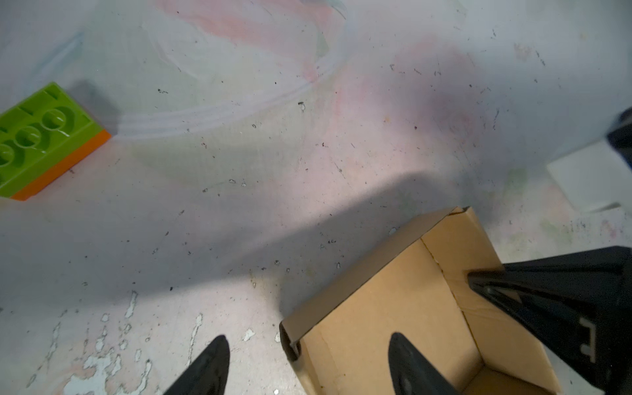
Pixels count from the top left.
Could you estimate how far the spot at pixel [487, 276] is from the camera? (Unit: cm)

16.6 cm.

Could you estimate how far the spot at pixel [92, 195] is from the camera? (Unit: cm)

15.7 cm.

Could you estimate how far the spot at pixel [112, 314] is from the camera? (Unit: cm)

15.2 cm.

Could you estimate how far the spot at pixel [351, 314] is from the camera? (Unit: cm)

18.7 cm.

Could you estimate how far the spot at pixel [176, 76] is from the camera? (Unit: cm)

18.0 cm.

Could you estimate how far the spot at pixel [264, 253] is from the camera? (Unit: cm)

18.0 cm.

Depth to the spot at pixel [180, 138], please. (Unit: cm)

17.5 cm.

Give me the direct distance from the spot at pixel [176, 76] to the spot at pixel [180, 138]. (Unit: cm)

5.0 cm.

